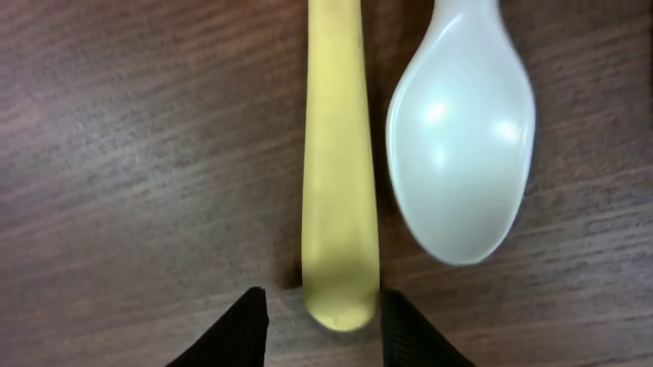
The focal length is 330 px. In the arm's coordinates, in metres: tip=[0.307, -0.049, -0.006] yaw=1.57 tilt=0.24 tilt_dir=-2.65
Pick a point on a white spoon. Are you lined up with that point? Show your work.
White spoon: at (461, 113)
Going straight down, the gripper lands at: (322, 302)
Gap right in the image ≈ 0.033 m
Gap up in the image ≈ 0.054 m
Image right, in the arm's axes = (cos(yaw), sin(yaw)) = (cos(1.57), sin(1.57)) = (0.001, 1.000)
Image up, in the arm's axes = (-sin(yaw), cos(yaw)) = (-1.000, 0.001)
Move = gap right * image right + gap up * image up = 0.033 * (0.001, 1.000) + 0.054 * (-1.000, 0.001) = (-0.054, 0.033) m
Target = tip + move = (0.307, -0.049) + (-0.054, 0.033) = (0.253, -0.016) m
Distance to move = sqrt((-0.054)^2 + 0.033^2) = 0.063 m
Lined up (within 0.02 m)? 0.063 >= 0.02, so no
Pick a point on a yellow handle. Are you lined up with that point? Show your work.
Yellow handle: at (339, 220)
Going straight down, the gripper lands at: (322, 302)
Gap right in the image ≈ 0.005 m
Gap up in the image ≈ 0.025 m
Image right, in the arm's axes = (cos(yaw), sin(yaw)) = (cos(1.57), sin(1.57)) = (0.001, 1.000)
Image up, in the arm's axes = (-sin(yaw), cos(yaw)) = (-1.000, 0.001)
Move = gap right * image right + gap up * image up = 0.005 * (0.001, 1.000) + 0.025 * (-1.000, 0.001) = (-0.025, 0.005) m
Target = tip + move = (0.307, -0.049) + (-0.025, 0.005) = (0.282, -0.044) m
Distance to move = sqrt((-0.025)^2 + 0.005^2) = 0.025 m
Lined up (within 0.02 m)? 0.025 >= 0.02, so no
